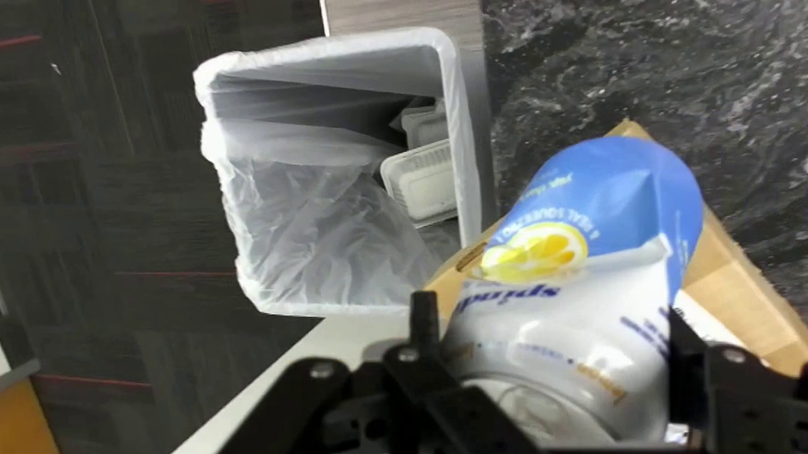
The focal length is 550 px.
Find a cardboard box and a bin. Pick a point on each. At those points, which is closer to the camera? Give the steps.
Cardboard box: at (724, 283), depth ~ 39.9 cm
Bin: at (302, 99), depth ~ 89.3 cm
Comparison: 39.9 < 89.3
Closer to the camera: cardboard box
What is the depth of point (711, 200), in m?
0.46
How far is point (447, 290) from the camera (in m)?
0.47
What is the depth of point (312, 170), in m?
0.94
